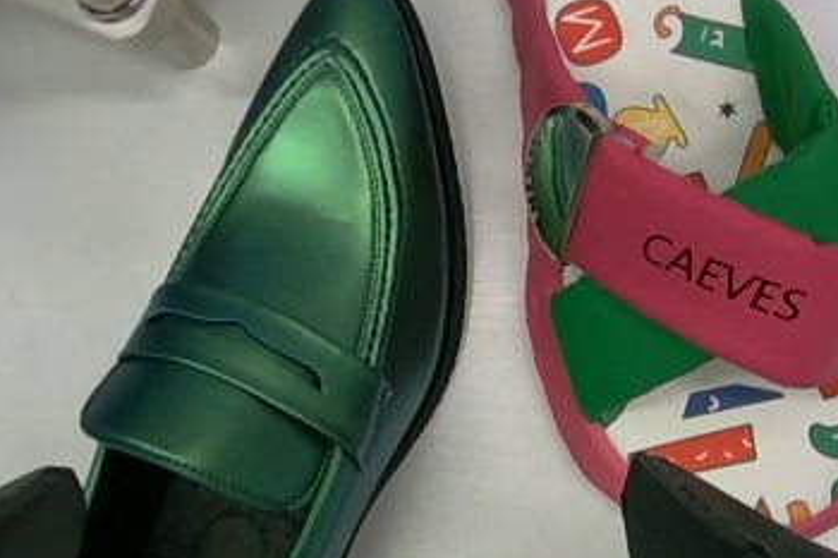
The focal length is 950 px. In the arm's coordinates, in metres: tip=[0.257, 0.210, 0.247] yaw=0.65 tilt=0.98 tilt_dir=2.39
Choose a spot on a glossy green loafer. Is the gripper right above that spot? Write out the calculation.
Glossy green loafer: at (278, 374)
Going straight down, the gripper lands at: (513, 459)
Error right in the image ≈ -0.065 m
Error up in the image ≈ 0.030 m
Image right, in the arm's axes = (cos(yaw), sin(yaw)) = (cos(0.65), sin(0.65)) = (0.796, 0.605)
Image up, in the arm's axes = (-sin(yaw), cos(yaw)) = (-0.605, 0.796)
Move = error right × image right + error up × image up = -0.065 × (0.796, 0.605) + 0.030 × (-0.605, 0.796) = (-0.070, -0.015) m
Target = tip + move = (0.257, 0.210) + (-0.070, -0.015) = (0.187, 0.195) m
Distance to move = √((-0.070)² + (-0.015)²) = 0.072 m
Lined up (within 0.02 m)? 0.072 ≥ 0.02, so no
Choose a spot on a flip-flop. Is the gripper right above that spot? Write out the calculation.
Flip-flop: at (695, 267)
Going straight down, the gripper lands at: (513, 459)
Error right in the image ≈ 0.063 m
Error up in the image ≈ 0.055 m
Image right, in the arm's axes = (cos(yaw), sin(yaw)) = (cos(0.65), sin(0.65)) = (0.796, 0.605)
Image up, in the arm's axes = (-sin(yaw), cos(yaw)) = (-0.605, 0.796)
Move = error right × image right + error up × image up = 0.063 × (0.796, 0.605) + 0.055 × (-0.605, 0.796) = (0.017, 0.082) m
Target = tip + move = (0.257, 0.210) + (0.017, 0.082) = (0.274, 0.292) m
Distance to move = √(0.017² + 0.082²) = 0.084 m
Lined up (within 0.02 m)? 0.084 ≥ 0.02, so no
